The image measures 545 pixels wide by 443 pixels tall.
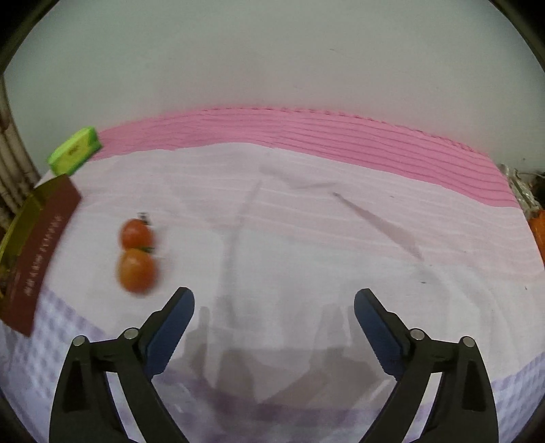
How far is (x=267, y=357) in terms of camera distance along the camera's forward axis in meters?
0.112

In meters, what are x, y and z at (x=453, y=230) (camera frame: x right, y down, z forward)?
(0.195, -0.001, 0.165)

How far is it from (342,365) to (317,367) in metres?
0.016

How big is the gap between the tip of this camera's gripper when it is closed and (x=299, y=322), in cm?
2.7

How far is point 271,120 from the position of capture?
0.300m

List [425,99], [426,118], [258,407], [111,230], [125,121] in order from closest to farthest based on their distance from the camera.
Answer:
1. [258,407]
2. [111,230]
3. [425,99]
4. [426,118]
5. [125,121]

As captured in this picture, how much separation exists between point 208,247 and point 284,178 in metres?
0.100

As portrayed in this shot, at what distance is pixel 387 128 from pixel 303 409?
1.258 feet

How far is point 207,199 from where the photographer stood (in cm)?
19.6

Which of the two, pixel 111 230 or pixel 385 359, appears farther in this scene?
pixel 111 230

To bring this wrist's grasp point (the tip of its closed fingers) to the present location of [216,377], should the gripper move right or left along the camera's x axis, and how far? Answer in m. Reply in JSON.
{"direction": "left", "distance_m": 0.036}

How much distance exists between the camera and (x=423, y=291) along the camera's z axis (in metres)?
0.130

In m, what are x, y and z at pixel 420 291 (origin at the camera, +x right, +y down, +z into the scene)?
(0.114, 0.047, 0.130)

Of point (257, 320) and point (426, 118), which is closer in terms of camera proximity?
point (257, 320)

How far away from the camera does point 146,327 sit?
67mm

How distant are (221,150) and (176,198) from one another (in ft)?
0.287

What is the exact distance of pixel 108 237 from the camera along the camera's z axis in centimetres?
17.3

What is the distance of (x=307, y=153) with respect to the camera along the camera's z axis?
0.792 ft

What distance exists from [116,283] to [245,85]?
1.172 ft

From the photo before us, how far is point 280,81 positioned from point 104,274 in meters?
0.371

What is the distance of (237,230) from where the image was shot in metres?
0.170

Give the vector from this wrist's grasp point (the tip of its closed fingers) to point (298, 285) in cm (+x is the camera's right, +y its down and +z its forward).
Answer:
(1.6, 0.1, 1.1)

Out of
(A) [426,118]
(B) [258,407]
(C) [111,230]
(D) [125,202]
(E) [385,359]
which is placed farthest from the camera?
(A) [426,118]

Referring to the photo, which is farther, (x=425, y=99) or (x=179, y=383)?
(x=425, y=99)

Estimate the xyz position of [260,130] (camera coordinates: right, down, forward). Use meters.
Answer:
(-0.019, -0.147, 0.282)

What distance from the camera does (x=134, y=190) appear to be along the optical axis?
21.5 centimetres

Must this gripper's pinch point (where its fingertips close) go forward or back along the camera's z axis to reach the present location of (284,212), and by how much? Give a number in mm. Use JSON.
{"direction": "forward", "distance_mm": 49}
